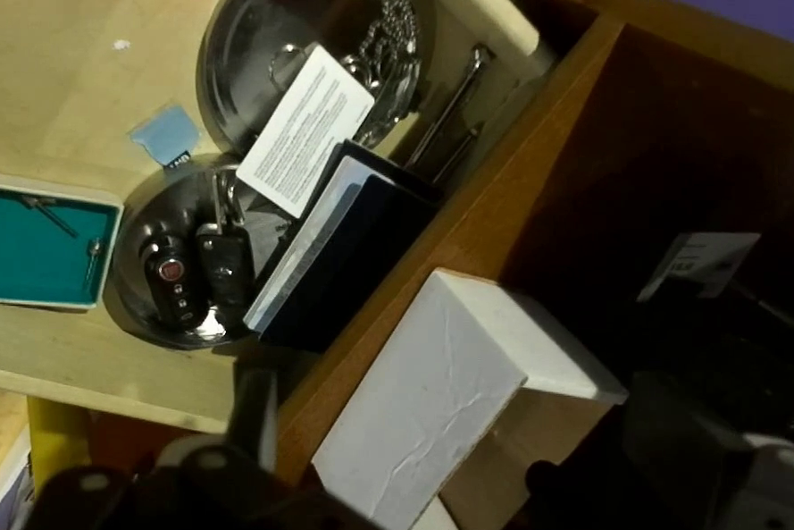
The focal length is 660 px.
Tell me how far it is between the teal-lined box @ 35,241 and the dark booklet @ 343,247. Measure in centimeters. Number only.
17.5
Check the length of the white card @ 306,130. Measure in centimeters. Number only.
8.5
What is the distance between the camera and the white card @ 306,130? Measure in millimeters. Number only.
378
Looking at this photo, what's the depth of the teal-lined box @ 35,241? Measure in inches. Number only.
14.4
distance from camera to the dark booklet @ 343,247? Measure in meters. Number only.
0.396
